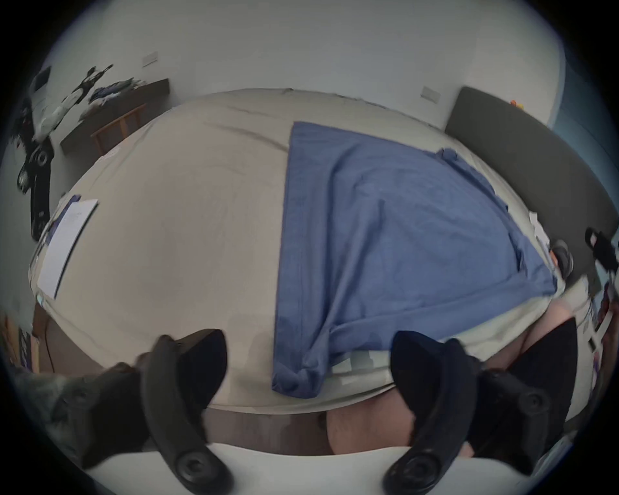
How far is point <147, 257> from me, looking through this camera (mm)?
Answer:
159 mm
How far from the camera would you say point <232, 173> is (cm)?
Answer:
25.1 cm
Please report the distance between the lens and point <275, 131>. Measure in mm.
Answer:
370 mm
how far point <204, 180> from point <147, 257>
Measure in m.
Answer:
0.140 m
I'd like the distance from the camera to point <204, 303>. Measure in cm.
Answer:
14.3 cm
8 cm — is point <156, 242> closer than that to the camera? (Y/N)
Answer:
N
